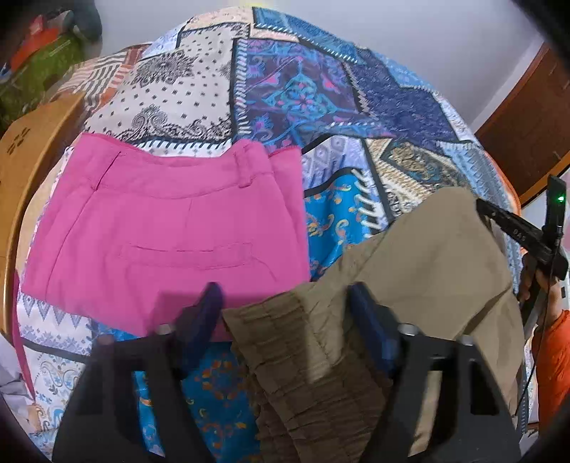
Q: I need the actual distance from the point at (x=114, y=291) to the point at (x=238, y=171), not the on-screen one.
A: 13.8 cm
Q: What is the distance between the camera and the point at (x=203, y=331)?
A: 7.5 cm
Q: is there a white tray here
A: Nope
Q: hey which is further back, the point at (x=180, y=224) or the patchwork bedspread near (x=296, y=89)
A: The patchwork bedspread near (x=296, y=89)
